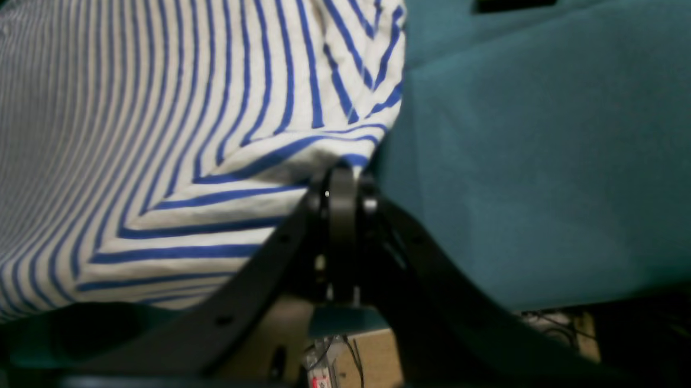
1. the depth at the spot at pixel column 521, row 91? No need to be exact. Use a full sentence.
The spot at pixel column 521, row 91 appears at a camera distance of 20 cm.
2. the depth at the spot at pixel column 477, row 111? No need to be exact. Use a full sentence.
The spot at pixel column 477, row 111 appears at a camera distance of 21 cm.
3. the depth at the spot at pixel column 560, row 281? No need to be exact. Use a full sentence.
The spot at pixel column 560, row 281 appears at a camera distance of 18 cm.
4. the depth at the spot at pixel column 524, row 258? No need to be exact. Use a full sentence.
The spot at pixel column 524, row 258 appears at a camera distance of 19 cm.
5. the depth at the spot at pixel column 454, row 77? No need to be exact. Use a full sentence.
The spot at pixel column 454, row 77 appears at a camera distance of 22 cm.
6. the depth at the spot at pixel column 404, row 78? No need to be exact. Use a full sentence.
The spot at pixel column 404, row 78 appears at a camera distance of 23 cm.
